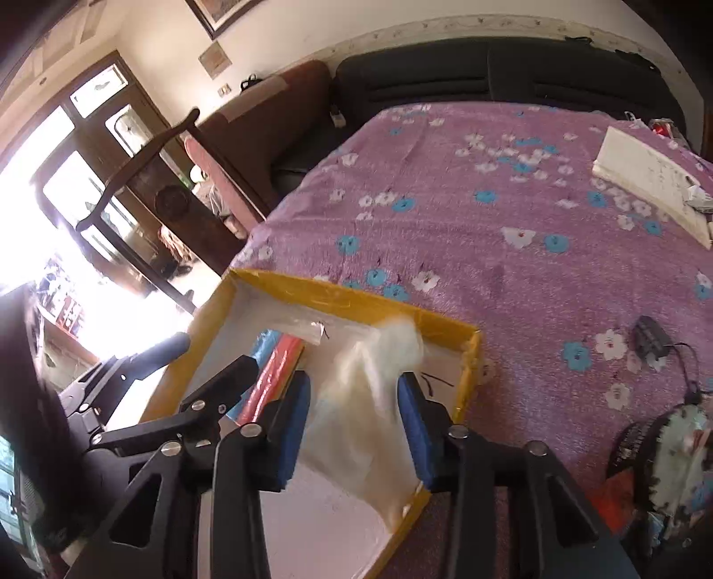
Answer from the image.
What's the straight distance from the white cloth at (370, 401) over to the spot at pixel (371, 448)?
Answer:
2.6 cm
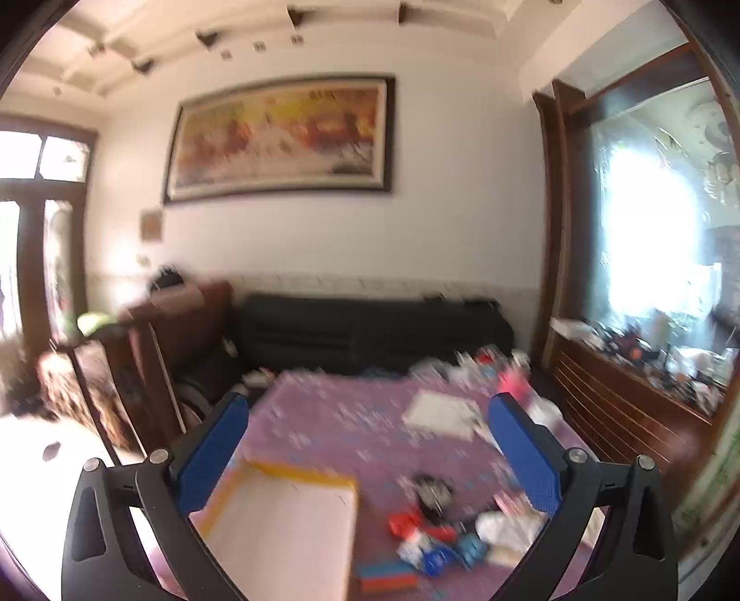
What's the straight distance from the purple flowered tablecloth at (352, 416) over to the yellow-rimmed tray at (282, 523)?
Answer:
40.0 cm
